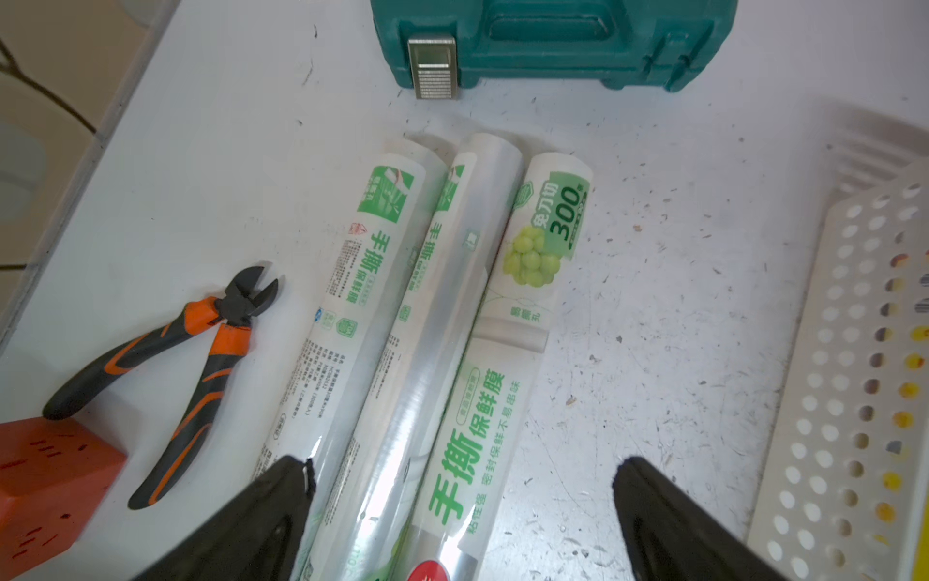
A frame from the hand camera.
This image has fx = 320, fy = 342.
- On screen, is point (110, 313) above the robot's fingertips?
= Yes
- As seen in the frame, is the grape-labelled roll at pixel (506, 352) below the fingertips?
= No
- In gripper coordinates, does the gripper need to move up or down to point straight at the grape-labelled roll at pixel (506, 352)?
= Down
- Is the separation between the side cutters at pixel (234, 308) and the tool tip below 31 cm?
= Yes
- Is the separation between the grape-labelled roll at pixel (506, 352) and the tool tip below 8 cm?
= No
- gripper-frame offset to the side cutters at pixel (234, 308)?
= 15.7 cm to the left, then 2.4 cm down, then 13.1 cm forward
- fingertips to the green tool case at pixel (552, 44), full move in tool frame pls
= 6.2 cm to the right, then 12.8 cm up, then 21.1 cm forward
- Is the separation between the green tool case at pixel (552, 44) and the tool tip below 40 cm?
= Yes
